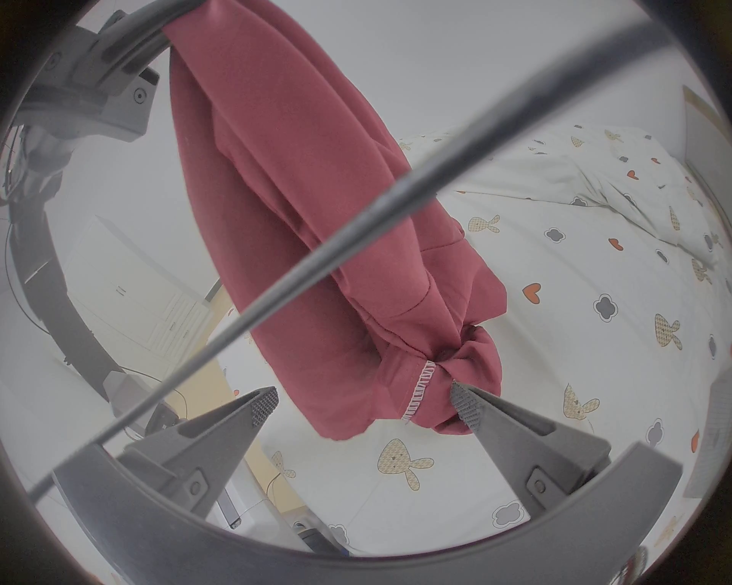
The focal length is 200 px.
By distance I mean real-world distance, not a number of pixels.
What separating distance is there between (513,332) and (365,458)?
316mm

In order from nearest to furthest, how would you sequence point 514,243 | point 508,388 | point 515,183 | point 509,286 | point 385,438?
point 508,388 → point 385,438 → point 509,286 → point 514,243 → point 515,183

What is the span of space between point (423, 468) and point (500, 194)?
25.60 inches

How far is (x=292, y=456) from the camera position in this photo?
31.5 centimetres

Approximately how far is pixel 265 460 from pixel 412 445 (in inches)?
13.87

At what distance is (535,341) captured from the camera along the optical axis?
24.5 cm

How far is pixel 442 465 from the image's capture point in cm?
21.3

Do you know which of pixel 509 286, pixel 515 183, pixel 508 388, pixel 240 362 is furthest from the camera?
pixel 240 362

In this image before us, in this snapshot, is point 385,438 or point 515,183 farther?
point 515,183

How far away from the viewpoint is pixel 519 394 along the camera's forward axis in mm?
219

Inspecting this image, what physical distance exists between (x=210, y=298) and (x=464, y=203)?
2.76 m

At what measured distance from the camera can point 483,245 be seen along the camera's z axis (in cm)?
39.5

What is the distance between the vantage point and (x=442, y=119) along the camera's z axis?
74.3 centimetres

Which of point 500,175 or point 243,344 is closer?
point 500,175

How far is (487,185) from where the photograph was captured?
0.48 m

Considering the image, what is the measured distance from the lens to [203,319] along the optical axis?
190.0cm

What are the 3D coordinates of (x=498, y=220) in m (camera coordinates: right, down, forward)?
(0.325, -0.176, 0.410)

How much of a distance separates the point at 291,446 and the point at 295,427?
42mm

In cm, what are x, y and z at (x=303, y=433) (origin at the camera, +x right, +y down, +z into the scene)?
(-12.5, 28.3, 33.7)

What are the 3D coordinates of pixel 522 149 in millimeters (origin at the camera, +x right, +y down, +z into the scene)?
(451, -412, 392)

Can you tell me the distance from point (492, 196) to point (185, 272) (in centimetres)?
271.5

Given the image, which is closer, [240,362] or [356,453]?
[356,453]

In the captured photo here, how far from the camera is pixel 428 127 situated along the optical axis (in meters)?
0.82
